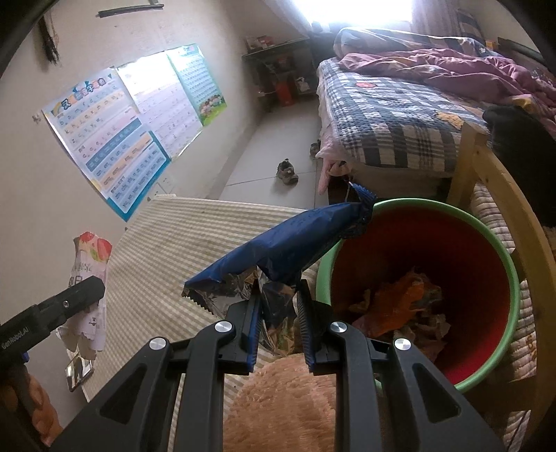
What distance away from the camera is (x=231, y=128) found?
144.6 cm

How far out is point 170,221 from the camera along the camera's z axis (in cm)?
44.4

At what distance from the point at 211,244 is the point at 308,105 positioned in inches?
82.21

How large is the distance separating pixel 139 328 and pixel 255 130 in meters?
1.877

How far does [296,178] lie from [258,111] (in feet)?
4.153

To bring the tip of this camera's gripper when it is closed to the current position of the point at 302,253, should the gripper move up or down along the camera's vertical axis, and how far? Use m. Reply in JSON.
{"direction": "up", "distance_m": 0.028}

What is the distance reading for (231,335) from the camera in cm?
7.5

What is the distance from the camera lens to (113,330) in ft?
0.971

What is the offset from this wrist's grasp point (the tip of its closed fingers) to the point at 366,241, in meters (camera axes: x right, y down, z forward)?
(0.113, -0.027, 0.133)

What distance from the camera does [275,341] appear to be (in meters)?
0.107

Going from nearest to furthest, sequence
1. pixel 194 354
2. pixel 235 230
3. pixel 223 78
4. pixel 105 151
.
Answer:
pixel 194 354, pixel 235 230, pixel 105 151, pixel 223 78

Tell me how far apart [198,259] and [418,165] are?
44.0cm

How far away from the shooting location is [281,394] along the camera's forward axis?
13.9 cm

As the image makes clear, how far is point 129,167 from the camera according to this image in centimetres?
68.3

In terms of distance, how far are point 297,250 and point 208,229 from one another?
316 millimetres

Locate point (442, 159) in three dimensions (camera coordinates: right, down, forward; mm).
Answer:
(326, -150, 313)

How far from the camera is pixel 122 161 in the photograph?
25.36 inches

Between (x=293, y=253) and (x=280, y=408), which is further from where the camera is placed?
(x=280, y=408)

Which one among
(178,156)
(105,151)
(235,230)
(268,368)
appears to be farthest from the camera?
(178,156)

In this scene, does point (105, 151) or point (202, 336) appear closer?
point (202, 336)

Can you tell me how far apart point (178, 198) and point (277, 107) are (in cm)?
206.1

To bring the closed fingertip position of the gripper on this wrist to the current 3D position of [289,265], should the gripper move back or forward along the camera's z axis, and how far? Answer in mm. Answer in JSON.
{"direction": "back", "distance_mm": 33}

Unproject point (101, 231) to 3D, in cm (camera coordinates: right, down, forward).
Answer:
(-63.0, -1.3, 56.8)

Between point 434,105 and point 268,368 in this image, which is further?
point 434,105

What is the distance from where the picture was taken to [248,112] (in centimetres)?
170.8

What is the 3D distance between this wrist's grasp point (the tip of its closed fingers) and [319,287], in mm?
87

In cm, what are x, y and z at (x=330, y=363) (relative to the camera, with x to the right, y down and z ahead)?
(1.9, 4.6, 6.5)
